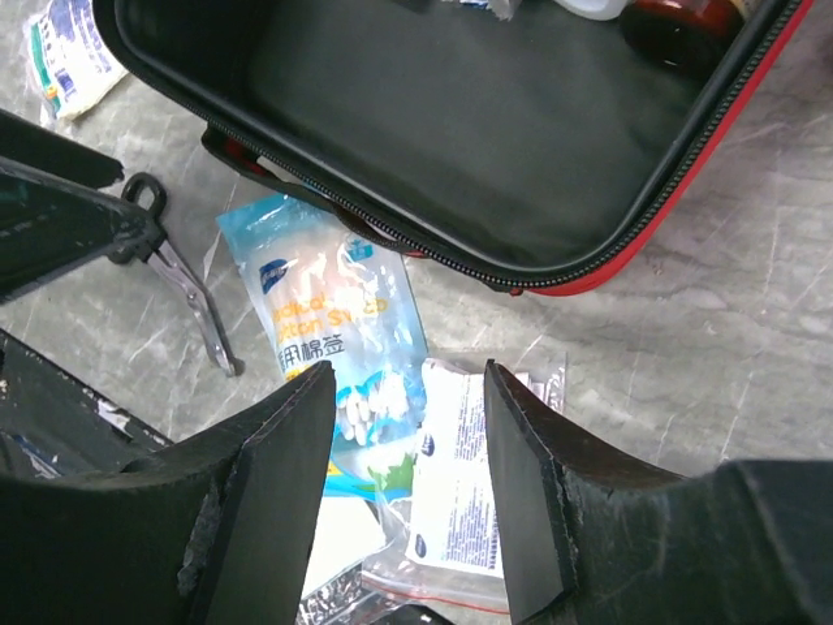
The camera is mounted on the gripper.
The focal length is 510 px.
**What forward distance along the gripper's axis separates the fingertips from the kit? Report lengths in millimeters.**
125 mm

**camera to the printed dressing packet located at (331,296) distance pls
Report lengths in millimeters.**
262 mm

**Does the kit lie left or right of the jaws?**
right

